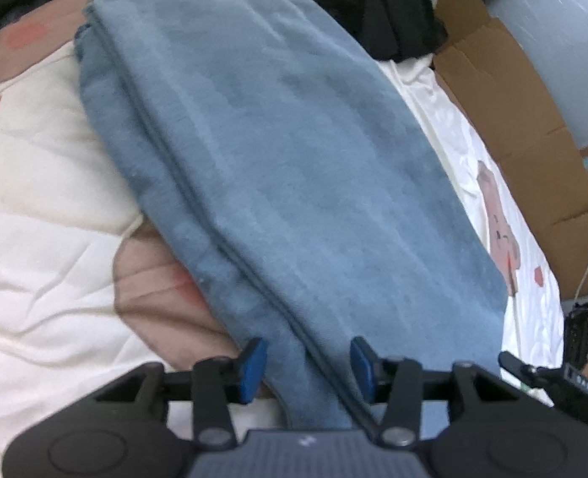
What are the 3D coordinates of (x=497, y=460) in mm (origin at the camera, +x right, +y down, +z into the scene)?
(38, 41, 38)

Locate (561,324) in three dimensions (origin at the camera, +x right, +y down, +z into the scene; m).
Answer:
(0.670, 0.200, 0.547)

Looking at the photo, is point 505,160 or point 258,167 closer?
point 258,167

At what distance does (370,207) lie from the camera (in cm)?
22.0

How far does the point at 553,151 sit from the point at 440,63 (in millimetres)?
322

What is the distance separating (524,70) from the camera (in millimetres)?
456

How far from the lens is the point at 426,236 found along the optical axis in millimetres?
248

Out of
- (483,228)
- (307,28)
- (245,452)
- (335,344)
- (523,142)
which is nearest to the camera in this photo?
(245,452)

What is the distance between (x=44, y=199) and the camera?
0.391ft

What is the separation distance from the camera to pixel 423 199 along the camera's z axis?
0.862 feet

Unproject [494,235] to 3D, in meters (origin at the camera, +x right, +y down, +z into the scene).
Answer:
(0.303, -0.011, 0.407)

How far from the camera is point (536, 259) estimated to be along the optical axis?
54.0 centimetres

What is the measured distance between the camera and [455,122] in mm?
455

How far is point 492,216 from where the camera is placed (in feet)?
1.391

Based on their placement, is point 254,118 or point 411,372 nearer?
point 411,372

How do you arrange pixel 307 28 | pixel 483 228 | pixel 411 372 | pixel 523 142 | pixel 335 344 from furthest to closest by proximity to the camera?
1. pixel 523 142
2. pixel 483 228
3. pixel 307 28
4. pixel 335 344
5. pixel 411 372

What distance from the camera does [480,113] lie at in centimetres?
57.4

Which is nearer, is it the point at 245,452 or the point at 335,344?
the point at 245,452

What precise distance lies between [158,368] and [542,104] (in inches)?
30.07

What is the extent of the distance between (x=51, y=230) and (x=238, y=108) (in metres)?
0.126

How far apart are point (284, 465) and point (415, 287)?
0.622 ft

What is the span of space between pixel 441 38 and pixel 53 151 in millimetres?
480

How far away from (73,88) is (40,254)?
11.1 centimetres
